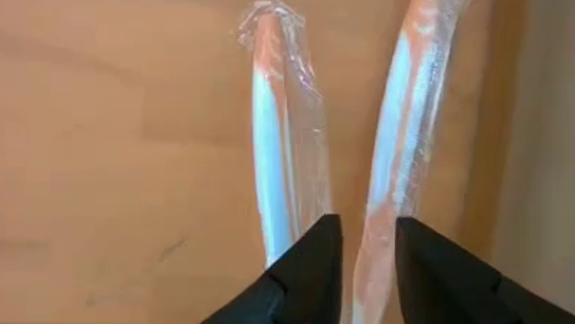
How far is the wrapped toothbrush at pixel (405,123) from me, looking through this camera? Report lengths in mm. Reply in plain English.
Looks like 154 mm.

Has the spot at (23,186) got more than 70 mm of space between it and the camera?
yes

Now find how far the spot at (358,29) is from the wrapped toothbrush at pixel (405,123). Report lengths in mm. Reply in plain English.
About 34 mm apart.

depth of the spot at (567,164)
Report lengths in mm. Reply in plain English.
About 147 mm.

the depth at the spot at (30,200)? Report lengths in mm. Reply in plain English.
The spot at (30,200) sits about 150 mm away.

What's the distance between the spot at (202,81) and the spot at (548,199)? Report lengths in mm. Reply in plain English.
It comes to 120 mm.

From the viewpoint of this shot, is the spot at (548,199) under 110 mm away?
no

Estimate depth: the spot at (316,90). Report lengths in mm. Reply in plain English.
It's about 152 mm away.

